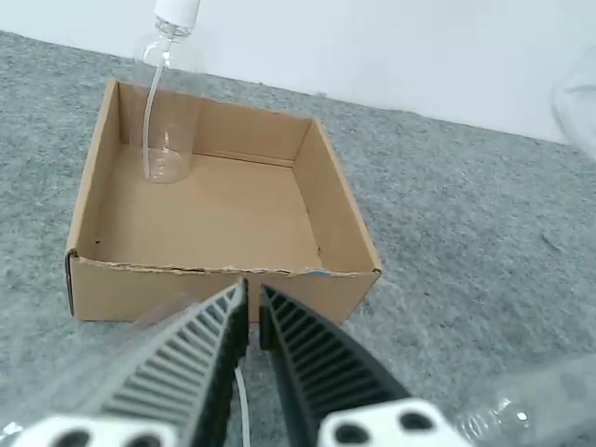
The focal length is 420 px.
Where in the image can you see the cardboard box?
(214, 284)

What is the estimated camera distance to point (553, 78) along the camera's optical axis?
1.754 feet

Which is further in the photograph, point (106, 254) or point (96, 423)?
point (106, 254)

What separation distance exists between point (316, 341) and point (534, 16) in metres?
0.519

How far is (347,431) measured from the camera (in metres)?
0.073

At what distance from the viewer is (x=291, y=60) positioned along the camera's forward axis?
476mm

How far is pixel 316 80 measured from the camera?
1.645 feet

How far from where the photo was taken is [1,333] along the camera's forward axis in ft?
0.677

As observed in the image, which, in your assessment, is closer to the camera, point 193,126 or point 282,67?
point 193,126

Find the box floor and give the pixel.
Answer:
(233,214)

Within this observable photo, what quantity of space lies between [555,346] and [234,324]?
0.880 feet

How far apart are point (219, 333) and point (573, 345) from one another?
0.289 metres

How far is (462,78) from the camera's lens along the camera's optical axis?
51.7cm

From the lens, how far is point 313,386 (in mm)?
90

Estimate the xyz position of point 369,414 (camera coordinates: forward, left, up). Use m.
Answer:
(0.075, -0.013, -0.033)

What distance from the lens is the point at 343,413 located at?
7.7 centimetres

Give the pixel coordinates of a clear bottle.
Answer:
(521, 410)

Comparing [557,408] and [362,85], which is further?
[362,85]

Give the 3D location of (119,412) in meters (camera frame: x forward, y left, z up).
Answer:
(0.079, 0.033, -0.035)

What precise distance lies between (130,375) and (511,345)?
26.4 cm
